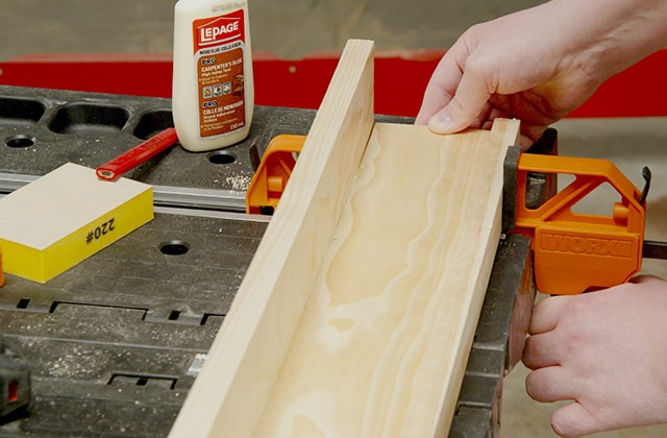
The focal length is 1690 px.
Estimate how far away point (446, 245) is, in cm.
114.2
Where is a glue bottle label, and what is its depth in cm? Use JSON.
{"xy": [220, 73], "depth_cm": 130.5}
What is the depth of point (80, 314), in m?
1.129
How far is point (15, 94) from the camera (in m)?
1.404
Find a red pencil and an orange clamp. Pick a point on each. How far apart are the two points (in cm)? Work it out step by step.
Red pencil: at (138, 154), depth ≈ 128.4 cm
Orange clamp: at (578, 233), depth ≈ 119.5 cm
Difference across the image ≈ 32.7 cm
Depth difference = 128.4 - 119.5 = 8.9 cm
Straight-line distance = √(difference across the image² + depth difference²) = √(32.7² + 8.9²) = 33.9 cm
